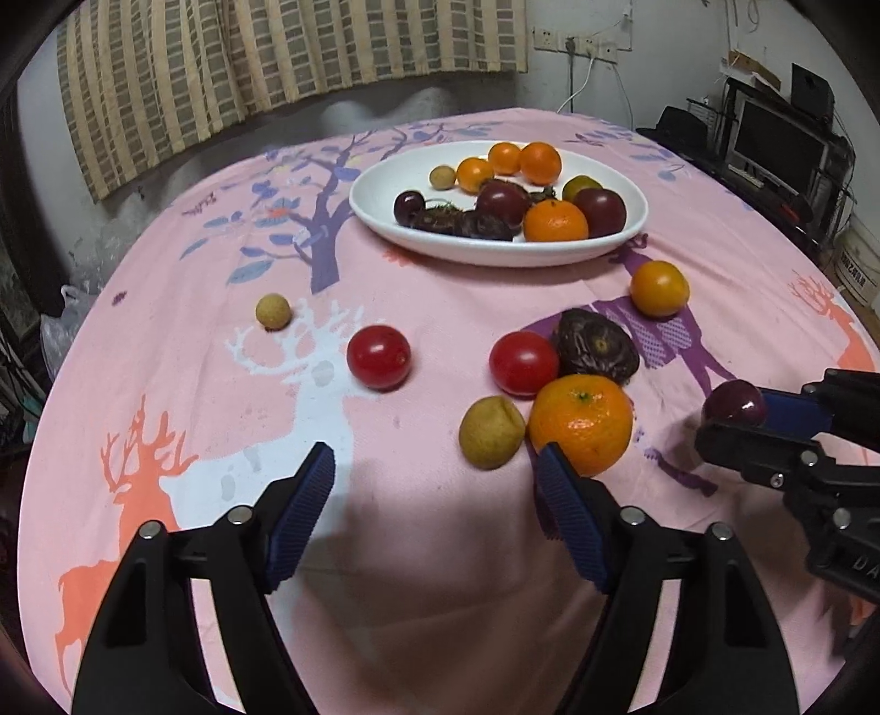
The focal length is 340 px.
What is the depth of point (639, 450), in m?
0.131
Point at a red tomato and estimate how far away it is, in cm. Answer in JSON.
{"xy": [523, 363], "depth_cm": 13.8}
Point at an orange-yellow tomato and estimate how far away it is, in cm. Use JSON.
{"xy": [659, 287], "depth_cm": 16.5}
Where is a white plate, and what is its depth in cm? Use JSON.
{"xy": [385, 193], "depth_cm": 28.7}
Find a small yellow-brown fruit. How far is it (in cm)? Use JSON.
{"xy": [491, 432], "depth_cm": 12.3}
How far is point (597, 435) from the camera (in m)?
0.108
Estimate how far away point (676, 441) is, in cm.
12.9
